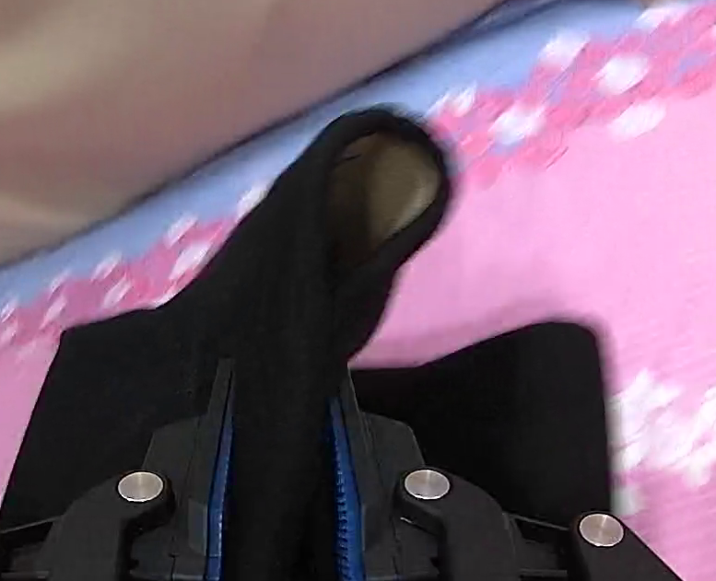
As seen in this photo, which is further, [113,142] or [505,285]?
[113,142]

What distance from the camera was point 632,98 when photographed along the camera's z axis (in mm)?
361

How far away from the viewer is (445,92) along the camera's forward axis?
1.567 feet

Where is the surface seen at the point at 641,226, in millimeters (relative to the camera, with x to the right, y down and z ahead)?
(159, -32, 288)

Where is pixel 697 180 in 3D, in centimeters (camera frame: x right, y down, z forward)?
(20.1, -5.7, 28.7)

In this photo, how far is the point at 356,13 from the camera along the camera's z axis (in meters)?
0.440

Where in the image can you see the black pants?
(282, 317)

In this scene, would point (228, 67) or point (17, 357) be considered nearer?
point (228, 67)

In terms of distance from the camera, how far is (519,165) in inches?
14.78

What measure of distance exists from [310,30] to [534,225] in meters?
0.260

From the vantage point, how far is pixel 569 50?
0.431 metres

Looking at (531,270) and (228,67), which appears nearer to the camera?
(531,270)

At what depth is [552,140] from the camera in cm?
37.6

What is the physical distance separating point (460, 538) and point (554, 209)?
0.956ft

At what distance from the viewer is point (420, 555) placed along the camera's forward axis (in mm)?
73

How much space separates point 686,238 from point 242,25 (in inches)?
14.52

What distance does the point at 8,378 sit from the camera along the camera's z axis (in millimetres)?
514

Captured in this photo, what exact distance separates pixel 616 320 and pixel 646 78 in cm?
22.1
